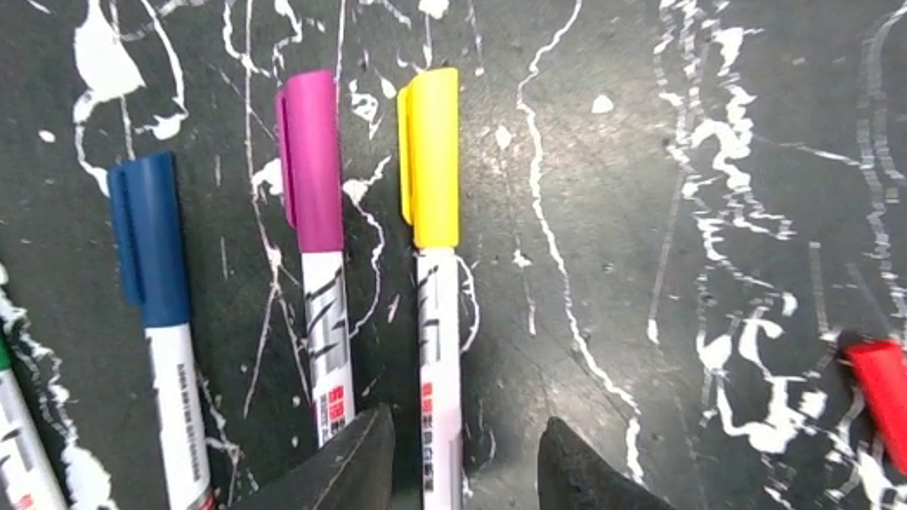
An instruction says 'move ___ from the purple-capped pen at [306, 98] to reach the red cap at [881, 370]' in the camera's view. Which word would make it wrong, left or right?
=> Left.
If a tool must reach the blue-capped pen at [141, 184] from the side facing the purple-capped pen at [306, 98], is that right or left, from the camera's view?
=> Right.
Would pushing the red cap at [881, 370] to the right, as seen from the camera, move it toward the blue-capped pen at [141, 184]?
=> No.
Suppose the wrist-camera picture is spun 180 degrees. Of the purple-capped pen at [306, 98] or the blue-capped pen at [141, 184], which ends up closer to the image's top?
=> The blue-capped pen.
